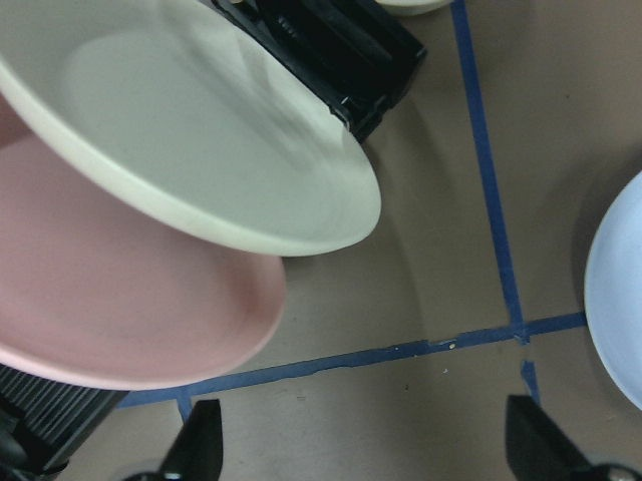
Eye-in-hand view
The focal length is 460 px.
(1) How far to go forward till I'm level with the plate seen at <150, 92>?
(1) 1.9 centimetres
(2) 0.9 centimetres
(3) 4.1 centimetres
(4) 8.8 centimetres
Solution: (3) 4.1 centimetres
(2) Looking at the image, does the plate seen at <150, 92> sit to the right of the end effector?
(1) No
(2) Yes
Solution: (1) No
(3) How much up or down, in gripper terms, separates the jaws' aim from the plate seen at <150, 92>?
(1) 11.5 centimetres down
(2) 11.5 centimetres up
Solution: (2) 11.5 centimetres up
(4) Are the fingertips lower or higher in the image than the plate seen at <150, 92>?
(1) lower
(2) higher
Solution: (1) lower
